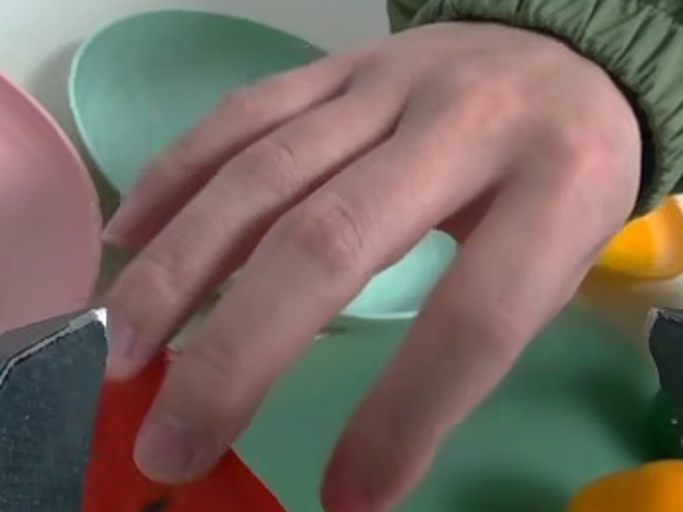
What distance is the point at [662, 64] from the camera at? Approximately 18.7 centimetres
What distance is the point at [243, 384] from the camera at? Approximately 14.1 centimetres
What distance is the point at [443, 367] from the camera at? Approximately 14.2 centimetres
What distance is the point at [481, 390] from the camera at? Approximately 14.5 centimetres
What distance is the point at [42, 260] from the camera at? Approximately 24.9 centimetres
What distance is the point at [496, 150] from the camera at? Approximately 16.5 centimetres
